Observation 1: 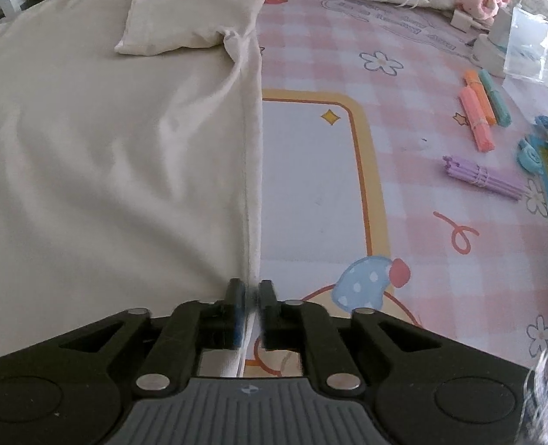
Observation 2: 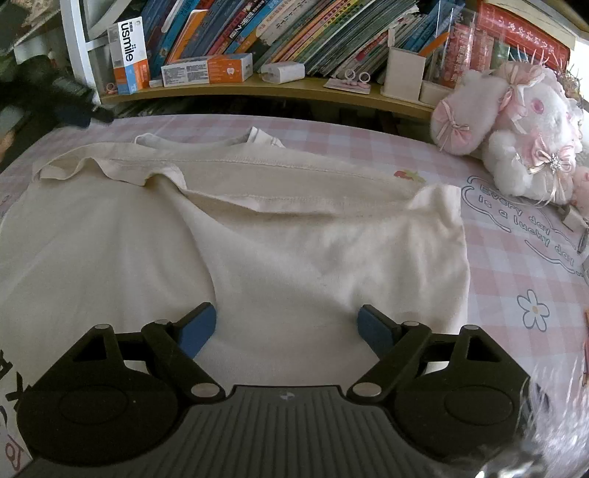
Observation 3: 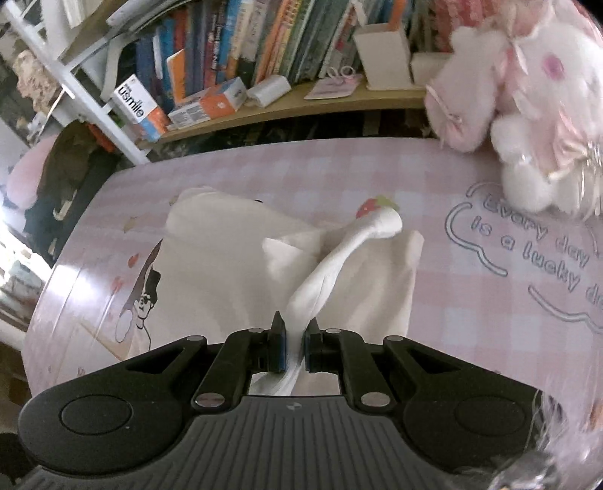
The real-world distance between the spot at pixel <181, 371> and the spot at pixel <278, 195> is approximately 25.8 cm.
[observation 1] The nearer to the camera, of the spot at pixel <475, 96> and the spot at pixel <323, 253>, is the spot at pixel <323, 253>.
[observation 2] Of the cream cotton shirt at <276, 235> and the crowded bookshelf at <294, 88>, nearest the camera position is the cream cotton shirt.
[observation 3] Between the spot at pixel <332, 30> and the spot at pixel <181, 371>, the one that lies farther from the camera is the spot at pixel <332, 30>.
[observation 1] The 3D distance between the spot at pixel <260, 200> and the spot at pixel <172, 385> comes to 14.8 cm.
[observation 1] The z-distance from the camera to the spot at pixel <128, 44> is 26.8 cm.
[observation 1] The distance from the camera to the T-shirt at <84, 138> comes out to 21.6 cm.
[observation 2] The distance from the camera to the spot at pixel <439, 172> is 27.3 cm.
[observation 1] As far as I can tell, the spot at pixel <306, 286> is 17.5 cm from the camera.
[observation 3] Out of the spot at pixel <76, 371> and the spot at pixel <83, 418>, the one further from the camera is the spot at pixel <76, 371>.
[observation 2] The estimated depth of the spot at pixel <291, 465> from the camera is 3.6 cm.
